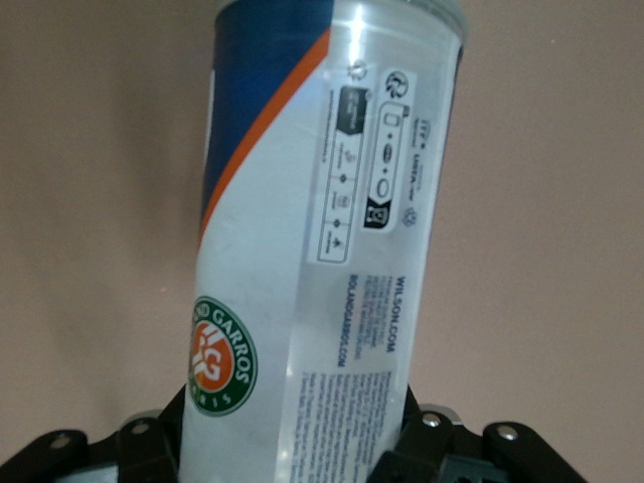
Can you tell if the surface at (222, 383) is more than 0.07 metres away from the camera? Write 1 for yes and 0 for no.
1

What distance is the surface at (26, 403) from the camera at? [m]
0.209 metres

Next, the distance between the surface at (26, 403) and the surface at (129, 121). [m]
0.162 metres

How much distance lies between the surface at (320, 257) and the surface at (104, 164), point to point? [m]
0.147 metres

Identify whichever of the surface at (129, 121) and the surface at (307, 135) lies farther from the camera.
the surface at (129, 121)

